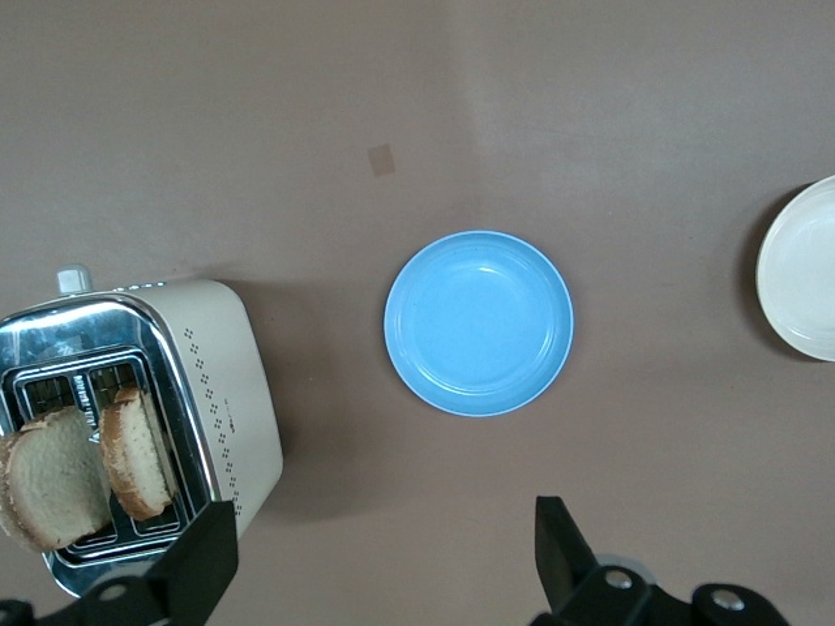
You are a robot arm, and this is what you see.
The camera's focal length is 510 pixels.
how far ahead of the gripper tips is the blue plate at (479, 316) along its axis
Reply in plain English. I'd say 38.8 centimeters.
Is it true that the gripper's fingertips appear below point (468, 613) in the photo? No.
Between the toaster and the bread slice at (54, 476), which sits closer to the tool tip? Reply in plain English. Pretty sure it's the toaster.
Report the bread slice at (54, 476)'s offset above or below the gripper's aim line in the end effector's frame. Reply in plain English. It's 7.7 centimeters down in the gripper's frame.
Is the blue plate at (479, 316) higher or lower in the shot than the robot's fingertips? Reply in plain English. In the shot, the blue plate at (479, 316) appears higher than the robot's fingertips.
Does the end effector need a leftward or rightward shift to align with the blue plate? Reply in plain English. Right, no doubt.
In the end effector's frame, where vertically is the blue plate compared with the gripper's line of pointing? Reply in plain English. That's 3.1 centimeters up, gripper frame.
